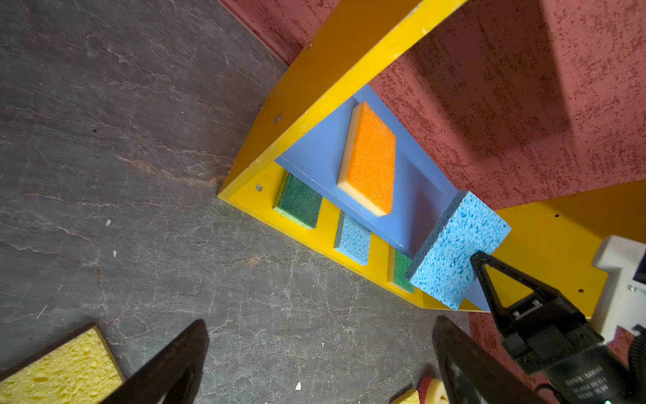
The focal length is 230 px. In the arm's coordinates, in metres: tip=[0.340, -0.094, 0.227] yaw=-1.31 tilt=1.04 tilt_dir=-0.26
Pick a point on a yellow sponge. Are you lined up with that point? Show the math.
Yellow sponge: at (75, 375)
Spot straight below the gripper: (189, 311)
Offset right in the picture ≈ -0.077 m
Offset up in the picture ≈ -0.040 m
Picture right, in the arm's axes = (cos(yaw), sin(yaw)) = (cos(-1.31), sin(-1.31)) = (0.258, -0.966)
Picture up, in the arm's axes = (-sin(yaw), cos(yaw)) = (0.966, 0.258)
Move = offset right * picture right + offset up * picture up = -0.077 * (0.258, -0.966) + (-0.040) * (0.966, 0.258) = (-0.059, 0.064) m
Goal = tip + move = (0.340, -0.094) + (-0.059, 0.064) = (0.281, -0.030) m
Length of the move = sqrt((-0.059)^2 + 0.064^2) = 0.087 m
Lined up (within 0.02 m)? 0.087 >= 0.02, so no
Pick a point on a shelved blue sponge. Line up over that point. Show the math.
Shelved blue sponge: at (469, 230)
Spot straight below the gripper: (189, 311)
Offset right in the picture ≈ 0.232 m
Offset up in the picture ≈ 0.079 m
Picture right, in the arm's axes = (cos(yaw), sin(yaw)) = (cos(-1.31), sin(-1.31)) = (0.258, -0.966)
Picture up, in the arm's axes = (-sin(yaw), cos(yaw)) = (0.966, 0.258)
Move = offset right * picture right + offset up * picture up = 0.232 * (0.258, -0.966) + 0.079 * (0.966, 0.258) = (0.136, -0.204) m
Goal = tip + move = (0.340, -0.094) + (0.136, -0.204) = (0.476, -0.298) m
Length of the move = sqrt(0.136^2 + (-0.204)^2) = 0.245 m
Lined up before the move (within 0.02 m)? 0.245 >= 0.02, so no
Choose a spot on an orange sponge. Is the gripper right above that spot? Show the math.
Orange sponge: at (366, 174)
Spot straight below the gripper: (189, 311)
Offset right in the picture ≈ 0.112 m
Offset up in the picture ≈ 0.128 m
Picture right, in the arm's axes = (cos(yaw), sin(yaw)) = (cos(-1.31), sin(-1.31)) = (0.258, -0.966)
Picture up, in the arm's axes = (-sin(yaw), cos(yaw)) = (0.966, 0.258)
Move = offset right * picture right + offset up * picture up = 0.112 * (0.258, -0.966) + 0.128 * (0.966, 0.258) = (0.153, -0.075) m
Goal = tip + move = (0.340, -0.094) + (0.153, -0.075) = (0.493, -0.169) m
Length of the move = sqrt(0.153^2 + (-0.075)^2) = 0.170 m
Lined up (within 0.02 m)? 0.170 >= 0.02, so no
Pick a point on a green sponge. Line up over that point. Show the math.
Green sponge: at (297, 204)
Spot straight below the gripper: (189, 311)
Offset right in the picture ≈ 0.113 m
Offset up in the picture ≈ 0.133 m
Picture right, in the arm's axes = (cos(yaw), sin(yaw)) = (cos(-1.31), sin(-1.31)) = (0.258, -0.966)
Picture up, in the arm's axes = (-sin(yaw), cos(yaw)) = (0.966, 0.258)
Move = offset right * picture right + offset up * picture up = 0.113 * (0.258, -0.966) + 0.133 * (0.966, 0.258) = (0.158, -0.075) m
Goal = tip + move = (0.340, -0.094) + (0.158, -0.075) = (0.498, -0.169) m
Length of the move = sqrt(0.158^2 + (-0.075)^2) = 0.175 m
Lined up before the move (within 0.02 m)? 0.175 >= 0.02, so no
